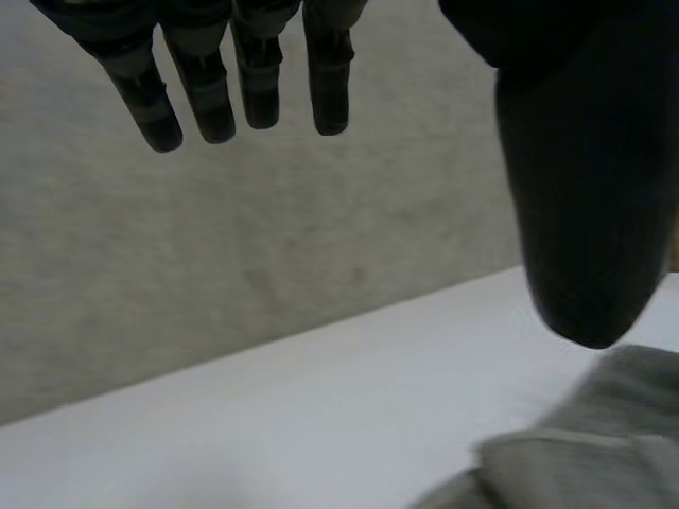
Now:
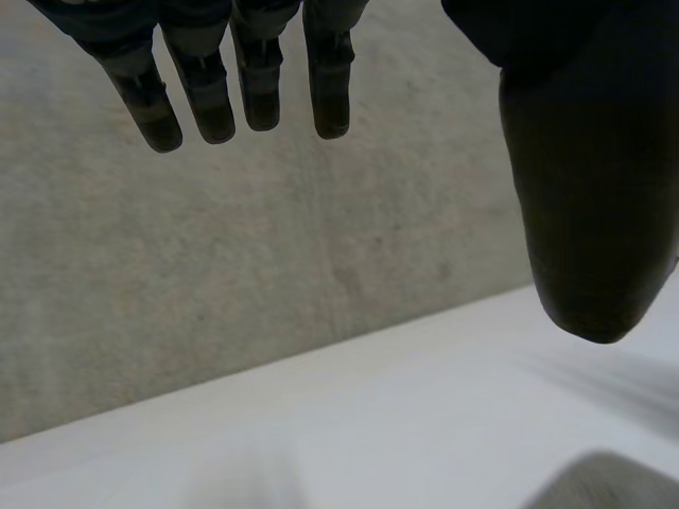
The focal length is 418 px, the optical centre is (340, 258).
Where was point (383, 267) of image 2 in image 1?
[297, 270]
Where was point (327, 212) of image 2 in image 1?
[238, 211]
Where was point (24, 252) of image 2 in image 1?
out of view
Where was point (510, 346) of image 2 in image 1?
[421, 346]
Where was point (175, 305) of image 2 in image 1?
[59, 310]
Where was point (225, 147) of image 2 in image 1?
[124, 135]
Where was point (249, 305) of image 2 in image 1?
[150, 309]
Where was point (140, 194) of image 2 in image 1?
[17, 181]
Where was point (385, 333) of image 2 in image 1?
[299, 337]
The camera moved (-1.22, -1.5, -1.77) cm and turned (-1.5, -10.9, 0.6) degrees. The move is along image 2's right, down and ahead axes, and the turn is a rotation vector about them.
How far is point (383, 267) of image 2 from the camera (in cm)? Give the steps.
Match in image 1: (297, 270)
Lens distortion: small
With the camera's turn undone = (297, 270) rotated by (1.5, 10.9, -0.6) degrees = (377, 259)
Parallax in y = 259 − 267 = -8 px, too small to triangulate
Depth ≈ 71.7 cm
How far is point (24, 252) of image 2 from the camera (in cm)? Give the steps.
Match in image 1: out of view, so can't triangulate
Depth ≈ 56.4 cm
